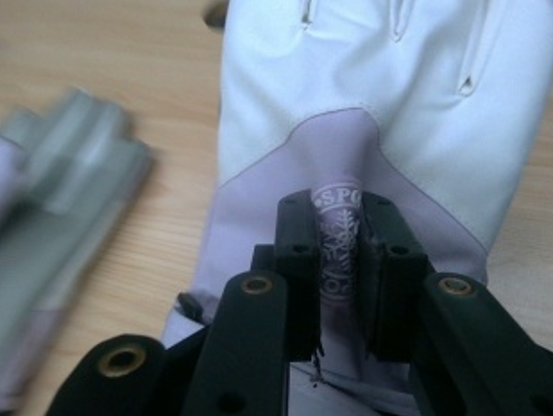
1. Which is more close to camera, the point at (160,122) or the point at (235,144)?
the point at (235,144)
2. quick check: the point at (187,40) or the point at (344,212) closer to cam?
the point at (344,212)
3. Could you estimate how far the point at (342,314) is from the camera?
0.087 m
